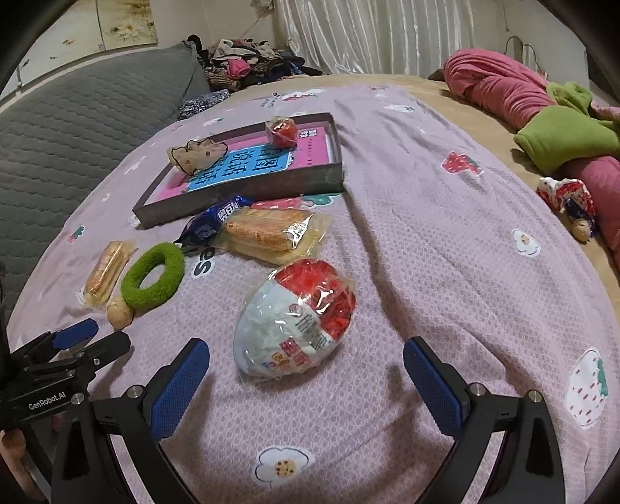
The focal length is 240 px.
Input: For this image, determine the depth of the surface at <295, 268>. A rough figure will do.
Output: 12 cm
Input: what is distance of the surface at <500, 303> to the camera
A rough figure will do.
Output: 12 cm
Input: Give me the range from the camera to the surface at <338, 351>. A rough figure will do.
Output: 13 cm
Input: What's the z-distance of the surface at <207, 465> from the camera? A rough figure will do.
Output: 9 cm
